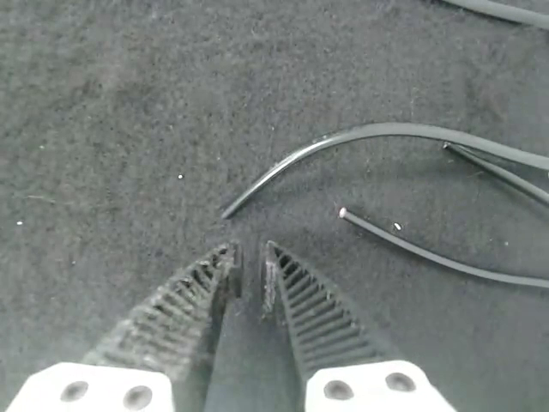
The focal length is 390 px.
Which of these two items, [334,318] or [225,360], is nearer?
[334,318]

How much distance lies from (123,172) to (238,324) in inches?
2.70

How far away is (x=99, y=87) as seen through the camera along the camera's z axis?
0.463ft

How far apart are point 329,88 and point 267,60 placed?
0.026 metres

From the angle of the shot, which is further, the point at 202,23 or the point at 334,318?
the point at 202,23

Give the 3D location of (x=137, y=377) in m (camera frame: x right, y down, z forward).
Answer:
(-0.025, 0.033, 0.073)

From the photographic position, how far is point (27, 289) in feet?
0.446

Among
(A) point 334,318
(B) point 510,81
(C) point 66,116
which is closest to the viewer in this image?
(A) point 334,318

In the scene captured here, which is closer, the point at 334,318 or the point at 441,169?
the point at 334,318

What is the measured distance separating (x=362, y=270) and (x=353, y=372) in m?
0.072

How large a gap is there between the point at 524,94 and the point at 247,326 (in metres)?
0.146

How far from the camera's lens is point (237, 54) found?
146mm

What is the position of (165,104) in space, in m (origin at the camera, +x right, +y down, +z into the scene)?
(-0.038, -0.035, 0.144)

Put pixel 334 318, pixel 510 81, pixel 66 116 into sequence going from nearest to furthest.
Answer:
pixel 334 318
pixel 66 116
pixel 510 81

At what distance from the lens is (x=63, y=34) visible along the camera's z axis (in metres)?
0.142

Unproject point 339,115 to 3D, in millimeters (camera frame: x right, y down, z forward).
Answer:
(26, -32, 147)

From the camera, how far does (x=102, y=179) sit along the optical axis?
140 millimetres

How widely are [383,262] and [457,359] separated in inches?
1.79

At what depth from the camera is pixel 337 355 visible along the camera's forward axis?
8.4 centimetres

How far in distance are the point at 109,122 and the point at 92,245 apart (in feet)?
0.146

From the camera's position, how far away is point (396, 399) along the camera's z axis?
0.232ft

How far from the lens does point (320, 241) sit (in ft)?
0.475

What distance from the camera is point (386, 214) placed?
14.7 cm
